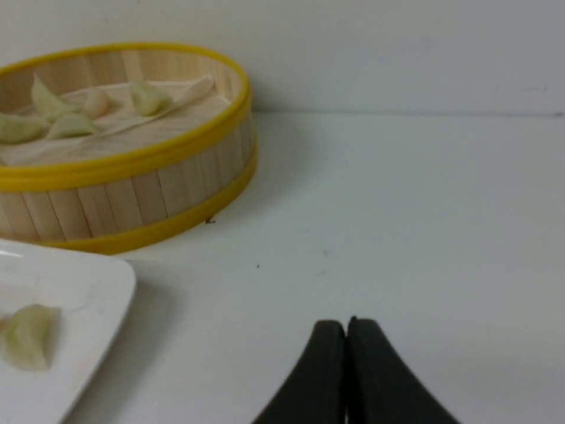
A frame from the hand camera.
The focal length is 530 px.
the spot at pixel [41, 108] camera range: 516 millimeters
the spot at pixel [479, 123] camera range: 509 millimeters
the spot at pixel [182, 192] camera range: 391 millimeters
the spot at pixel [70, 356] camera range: 299 millimeters
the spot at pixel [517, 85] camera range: 515 millimeters
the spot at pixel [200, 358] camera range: 302 millimeters
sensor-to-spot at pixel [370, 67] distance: 533 millimeters
